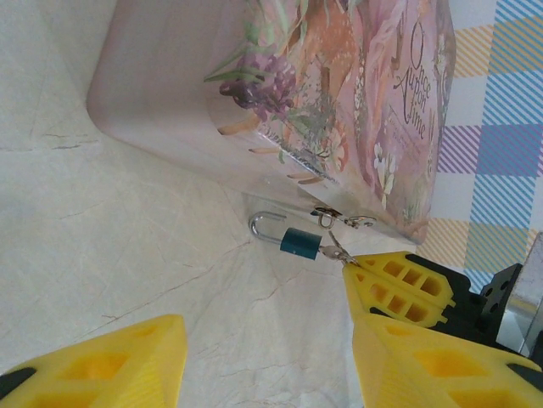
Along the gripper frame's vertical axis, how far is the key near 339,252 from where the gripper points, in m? down by 0.055 m
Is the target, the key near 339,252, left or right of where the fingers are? right
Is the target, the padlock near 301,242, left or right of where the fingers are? right
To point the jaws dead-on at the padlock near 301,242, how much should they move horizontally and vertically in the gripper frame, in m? right by 0.023 m / down by 0.048 m
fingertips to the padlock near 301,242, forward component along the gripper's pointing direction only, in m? roughly 0.121 m
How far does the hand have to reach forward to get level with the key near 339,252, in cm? roughly 12.0 cm
